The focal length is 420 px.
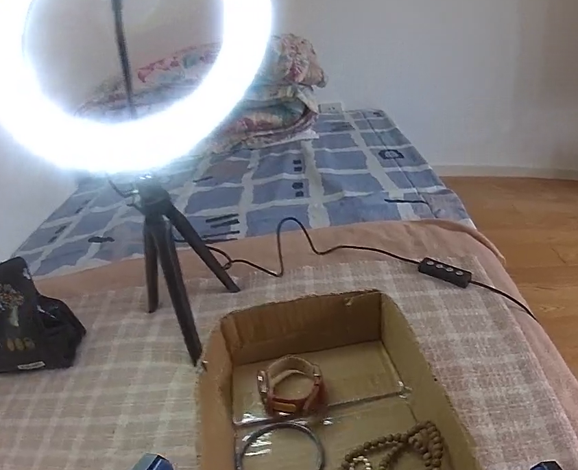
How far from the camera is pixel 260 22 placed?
0.331 m

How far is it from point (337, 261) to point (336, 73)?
1.217m

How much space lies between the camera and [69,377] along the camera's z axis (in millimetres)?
433

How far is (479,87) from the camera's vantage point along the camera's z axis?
5.066ft

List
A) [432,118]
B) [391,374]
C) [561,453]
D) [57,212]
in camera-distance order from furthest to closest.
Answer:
[432,118], [57,212], [391,374], [561,453]

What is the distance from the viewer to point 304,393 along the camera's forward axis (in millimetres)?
355

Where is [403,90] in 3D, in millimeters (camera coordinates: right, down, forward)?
(430, -594, 1585)

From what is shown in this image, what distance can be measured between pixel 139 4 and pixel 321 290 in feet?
4.902

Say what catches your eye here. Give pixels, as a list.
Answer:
- brown watch (293, 385)
- dark bangle (281, 460)

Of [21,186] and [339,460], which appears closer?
[339,460]

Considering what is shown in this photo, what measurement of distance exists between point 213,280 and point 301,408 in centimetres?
28.0

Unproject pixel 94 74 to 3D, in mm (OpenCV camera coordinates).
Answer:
(-710, -619, 1358)

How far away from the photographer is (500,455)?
27.0 centimetres

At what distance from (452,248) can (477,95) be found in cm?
128.0

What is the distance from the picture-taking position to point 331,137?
1.242 m

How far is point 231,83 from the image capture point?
35.8 cm

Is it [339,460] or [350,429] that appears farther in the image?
[350,429]

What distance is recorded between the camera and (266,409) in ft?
1.116
